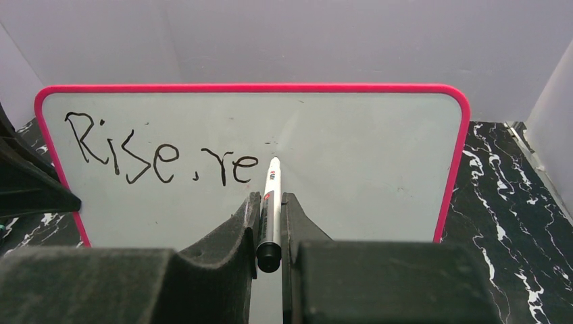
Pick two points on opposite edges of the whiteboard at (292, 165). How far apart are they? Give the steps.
Actual size ≈ 34.5 cm
Edge pixels: (56, 168), (457, 164)
Apparent size = √((457 − 56)² + (168 − 164)²) = 401 px
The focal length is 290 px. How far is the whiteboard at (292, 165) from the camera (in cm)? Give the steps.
Depth = focal length × actual size ÷ apparent size = 290 × 34.5 ÷ 401 = 25.0 cm
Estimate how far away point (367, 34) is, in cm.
57.5
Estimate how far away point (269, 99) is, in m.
0.222
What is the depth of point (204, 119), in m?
0.234
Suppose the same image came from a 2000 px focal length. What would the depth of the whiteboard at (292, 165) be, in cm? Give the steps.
Depth = focal length × actual size ÷ apparent size = 2000 × 34.5 ÷ 401 = 172.1 cm
